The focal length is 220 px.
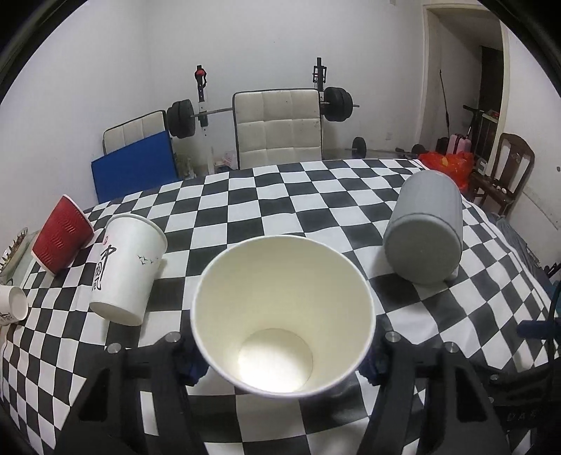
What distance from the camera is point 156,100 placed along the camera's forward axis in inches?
56.36

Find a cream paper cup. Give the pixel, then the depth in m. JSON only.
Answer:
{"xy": [284, 315], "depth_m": 0.126}

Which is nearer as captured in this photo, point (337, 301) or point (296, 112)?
point (337, 301)

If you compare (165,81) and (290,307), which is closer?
(290,307)

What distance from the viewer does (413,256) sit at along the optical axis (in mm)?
183

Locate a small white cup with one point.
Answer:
[12,306]

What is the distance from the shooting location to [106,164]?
29.86 inches

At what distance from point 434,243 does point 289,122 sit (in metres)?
0.923

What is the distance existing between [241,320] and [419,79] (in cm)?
304.1

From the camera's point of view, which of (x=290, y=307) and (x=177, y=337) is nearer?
(x=177, y=337)

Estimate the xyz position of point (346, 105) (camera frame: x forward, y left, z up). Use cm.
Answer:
(148.3, -53.1, 108.9)

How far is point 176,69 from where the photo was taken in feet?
4.246

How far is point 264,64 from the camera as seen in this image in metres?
1.474

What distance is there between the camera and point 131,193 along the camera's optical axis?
866mm

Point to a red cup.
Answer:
[63, 233]

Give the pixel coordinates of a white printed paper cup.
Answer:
(126, 266)

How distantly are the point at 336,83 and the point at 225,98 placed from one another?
1.099m

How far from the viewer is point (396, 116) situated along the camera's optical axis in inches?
80.23

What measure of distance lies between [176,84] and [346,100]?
58.51 inches

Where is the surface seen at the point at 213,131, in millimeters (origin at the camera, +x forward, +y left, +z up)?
(1787, 646, 1004)

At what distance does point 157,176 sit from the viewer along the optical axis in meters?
0.902
